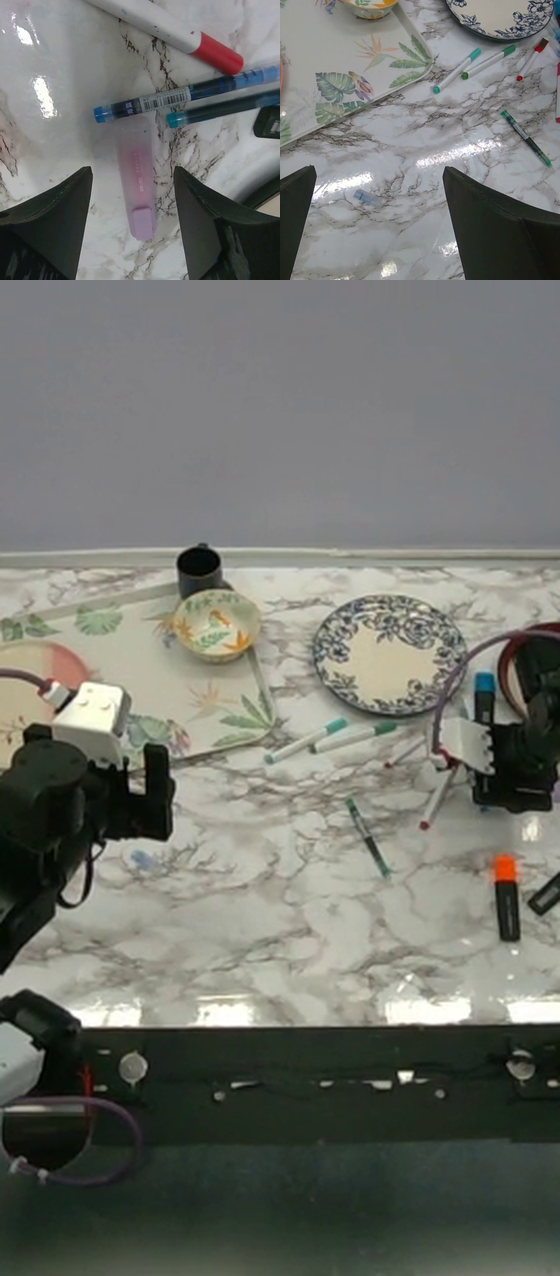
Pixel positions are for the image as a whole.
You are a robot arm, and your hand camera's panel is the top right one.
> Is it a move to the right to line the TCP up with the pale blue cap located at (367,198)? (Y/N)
N.
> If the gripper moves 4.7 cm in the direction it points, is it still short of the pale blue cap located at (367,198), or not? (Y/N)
Y.
